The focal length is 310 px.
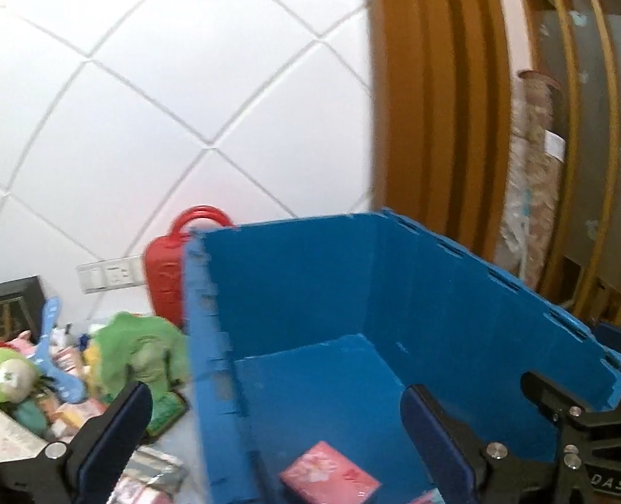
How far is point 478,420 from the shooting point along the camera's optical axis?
0.382m

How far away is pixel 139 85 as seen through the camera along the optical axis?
596 mm

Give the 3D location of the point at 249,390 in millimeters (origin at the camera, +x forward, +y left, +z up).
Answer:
(547, 113, -264)

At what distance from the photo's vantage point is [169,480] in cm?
30.9

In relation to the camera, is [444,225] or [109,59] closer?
[109,59]

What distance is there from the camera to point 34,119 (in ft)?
1.666

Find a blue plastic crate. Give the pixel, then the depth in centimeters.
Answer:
(453, 308), 45.8 centimeters

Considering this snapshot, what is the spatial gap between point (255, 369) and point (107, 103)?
72.0 centimetres

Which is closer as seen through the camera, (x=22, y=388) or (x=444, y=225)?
(x=22, y=388)

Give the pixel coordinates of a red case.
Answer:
(168, 268)

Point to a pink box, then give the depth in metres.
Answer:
(328, 486), 0.324 metres

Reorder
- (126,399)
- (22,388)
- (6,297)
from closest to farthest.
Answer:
(126,399), (22,388), (6,297)

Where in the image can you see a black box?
[3,308]

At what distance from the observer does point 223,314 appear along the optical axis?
583mm

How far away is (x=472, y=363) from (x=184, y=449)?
482mm

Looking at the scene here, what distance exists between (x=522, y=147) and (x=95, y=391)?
1.415 meters

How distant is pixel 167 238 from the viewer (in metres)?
0.662

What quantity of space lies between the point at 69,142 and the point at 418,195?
0.921m

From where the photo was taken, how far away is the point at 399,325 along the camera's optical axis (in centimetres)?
59.6

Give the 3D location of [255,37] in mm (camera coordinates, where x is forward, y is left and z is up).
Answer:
(648, 116, 548)

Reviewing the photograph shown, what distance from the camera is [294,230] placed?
23.33 inches

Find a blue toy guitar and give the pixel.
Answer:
(51,354)
